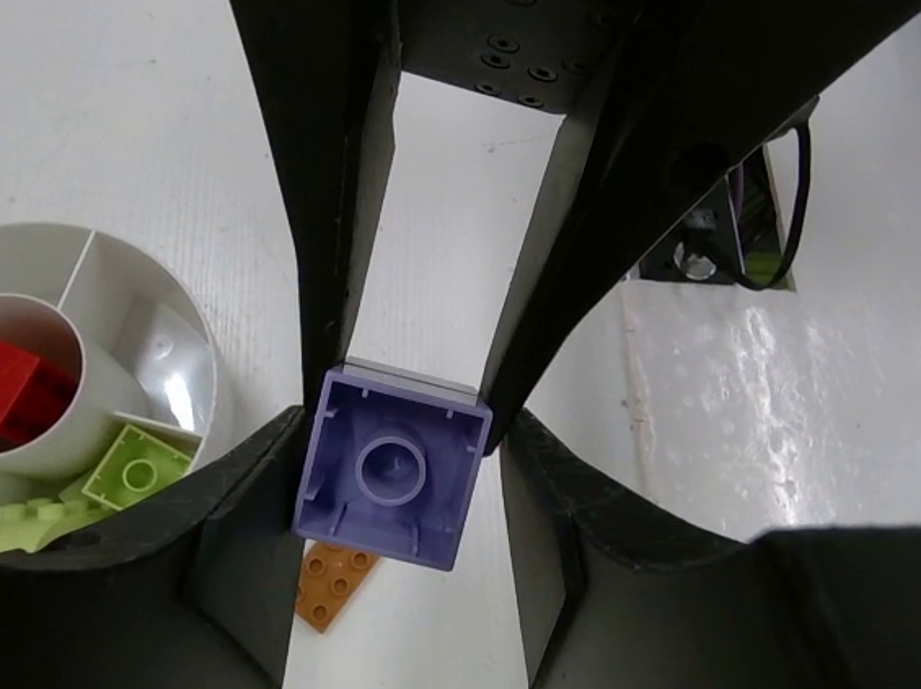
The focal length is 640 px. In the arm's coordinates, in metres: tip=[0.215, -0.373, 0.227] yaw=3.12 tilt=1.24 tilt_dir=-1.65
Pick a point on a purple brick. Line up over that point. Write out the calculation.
Purple brick: pixel (390, 469)
Spot straight below the gripper: (405, 420)
Error right in the picture ≈ -0.005 m
Error up in the picture ≈ -0.014 m
Picture right, in the arm's axes = (cos(yaw), sin(yaw)) = (cos(3.12), sin(3.12)) = (-1.000, 0.022)
Picture up, in the arm's axes = (-sin(yaw), cos(yaw)) = (-0.022, -1.000)
Move = error right × picture right + error up × picture up = -0.005 × (-1.000, 0.022) + (-0.014) × (-0.022, -1.000) = (0.005, 0.014) m
Goal = tip + move = (0.215, -0.373) + (0.005, 0.014) = (0.220, -0.359) m
Distance to move = √(0.005² + 0.014²) = 0.015 m
Lined up already (within 0.02 m)? 0.015 < 0.02, so yes
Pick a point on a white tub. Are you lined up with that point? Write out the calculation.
White tub: pixel (149, 302)
Spot straight below the gripper: (405, 420)
Error right in the picture ≈ -0.119 m
Error up in the picture ≈ 0.106 m
Picture right, in the arm's axes = (cos(yaw), sin(yaw)) = (cos(3.12), sin(3.12)) = (-1.000, 0.022)
Picture up, in the arm's axes = (-sin(yaw), cos(yaw)) = (-0.022, -1.000)
Move = error right × picture right + error up × picture up = -0.119 × (-1.000, 0.022) + 0.106 × (-0.022, -1.000) = (0.117, -0.109) m
Goal = tip + move = (0.215, -0.373) + (0.117, -0.109) = (0.332, -0.482) m
Distance to move = √(0.117² + (-0.109)²) = 0.160 m
Lined up (within 0.02 m)? 0.160 ≥ 0.02, so no
